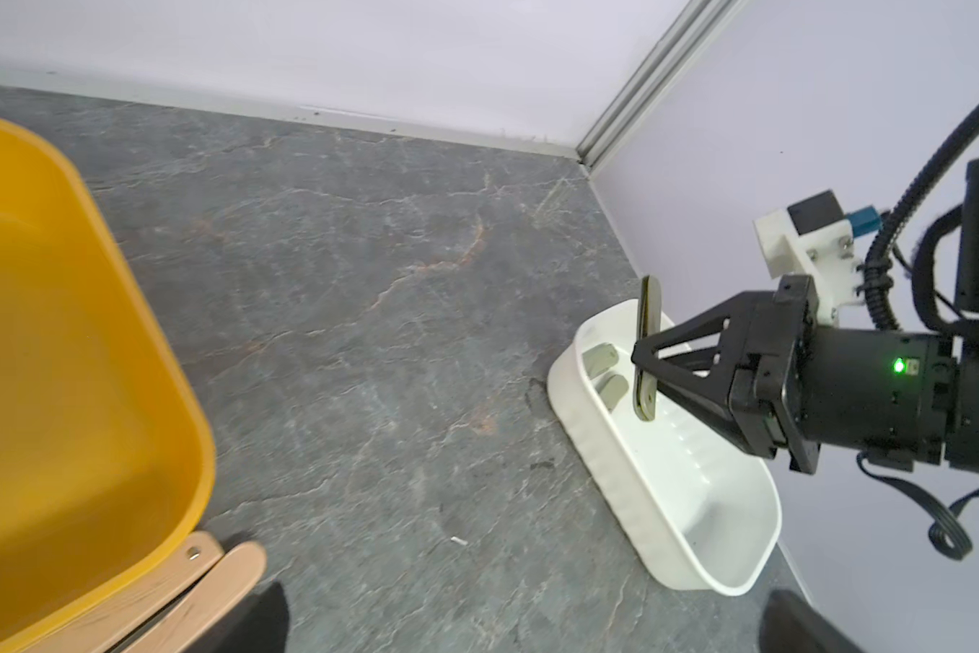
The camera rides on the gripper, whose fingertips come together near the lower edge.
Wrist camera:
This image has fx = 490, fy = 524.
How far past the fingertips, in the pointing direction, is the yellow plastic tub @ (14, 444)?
13.9 centimetres.

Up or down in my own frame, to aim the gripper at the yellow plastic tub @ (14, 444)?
Down.

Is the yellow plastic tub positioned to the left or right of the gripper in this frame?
Left.

